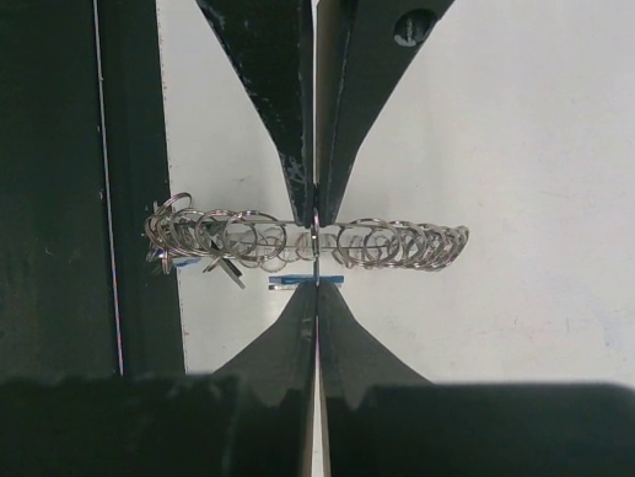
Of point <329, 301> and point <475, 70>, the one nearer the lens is point <329, 301>.
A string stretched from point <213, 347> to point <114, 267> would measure 74 millimeters.
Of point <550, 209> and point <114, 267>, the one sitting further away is point <550, 209>.
